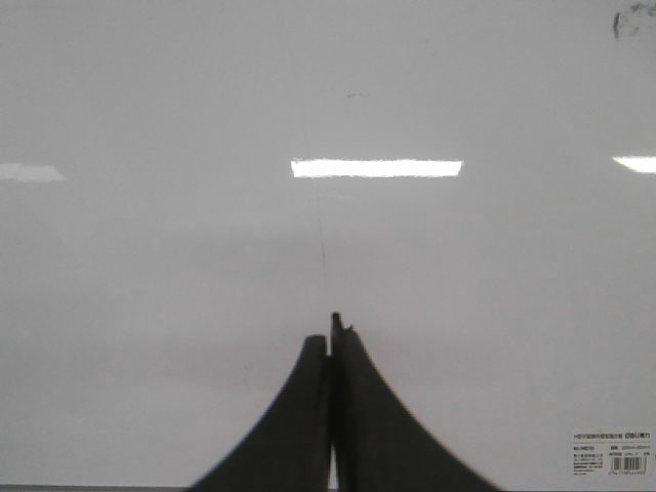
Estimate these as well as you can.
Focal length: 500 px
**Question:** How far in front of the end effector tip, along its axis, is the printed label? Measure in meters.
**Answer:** Around 0.155 m forward.

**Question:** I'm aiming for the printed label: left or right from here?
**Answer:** Hmm, right.

